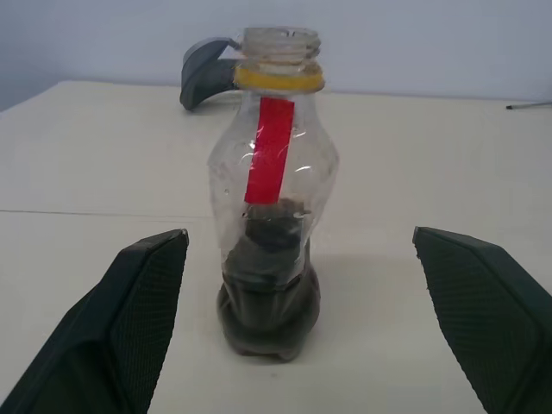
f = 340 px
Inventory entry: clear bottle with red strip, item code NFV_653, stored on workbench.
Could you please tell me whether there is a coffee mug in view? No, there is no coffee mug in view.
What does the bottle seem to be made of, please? It seems to be made of clear plastic.
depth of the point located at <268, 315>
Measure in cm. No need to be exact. 16 cm
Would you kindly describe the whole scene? A clear, uncapped bottle with dark contents in its lower part stands on a pale surface, with a red strip on its side and a yellow ring at its neck. A dark grey curved object sits behind it, and a thin dark item lies near the right edge. Two dark gripper fingers reach in from the lower left and lower right.
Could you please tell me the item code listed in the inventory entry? NFV_653
